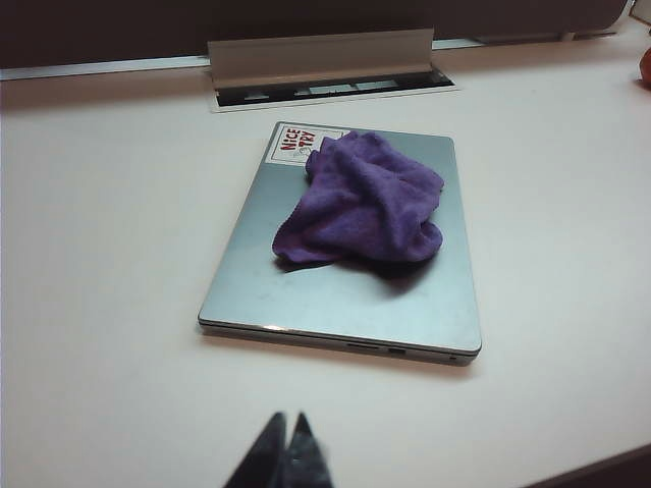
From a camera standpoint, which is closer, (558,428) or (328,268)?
(558,428)

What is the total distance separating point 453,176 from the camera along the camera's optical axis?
532 mm

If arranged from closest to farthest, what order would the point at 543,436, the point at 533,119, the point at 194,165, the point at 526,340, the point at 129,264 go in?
the point at 543,436
the point at 526,340
the point at 129,264
the point at 194,165
the point at 533,119

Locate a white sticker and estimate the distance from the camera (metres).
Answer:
(296, 143), 0.577 metres

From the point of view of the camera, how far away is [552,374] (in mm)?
369

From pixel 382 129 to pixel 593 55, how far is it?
537 mm

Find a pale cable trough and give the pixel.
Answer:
(321,60)

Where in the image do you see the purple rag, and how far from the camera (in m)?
(366,199), 0.422 m

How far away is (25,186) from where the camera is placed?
52.9cm

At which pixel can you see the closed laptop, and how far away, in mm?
(336, 290), 398 mm

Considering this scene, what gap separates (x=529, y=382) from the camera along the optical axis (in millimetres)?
363

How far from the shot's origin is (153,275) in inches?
16.94

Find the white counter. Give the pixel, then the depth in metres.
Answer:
(113,246), 0.459 metres

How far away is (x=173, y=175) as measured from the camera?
1.811 feet

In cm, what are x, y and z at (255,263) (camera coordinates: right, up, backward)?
(-6.4, -1.8, -42.0)

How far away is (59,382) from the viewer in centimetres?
34.9

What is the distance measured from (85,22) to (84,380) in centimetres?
57.2

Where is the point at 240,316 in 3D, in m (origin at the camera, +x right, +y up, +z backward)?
(-0.068, -0.059, -0.375)

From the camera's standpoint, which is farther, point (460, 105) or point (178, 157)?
point (460, 105)

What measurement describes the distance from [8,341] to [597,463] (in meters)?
0.452

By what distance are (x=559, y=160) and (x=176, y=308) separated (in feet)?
1.676

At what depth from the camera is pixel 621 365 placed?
377 mm
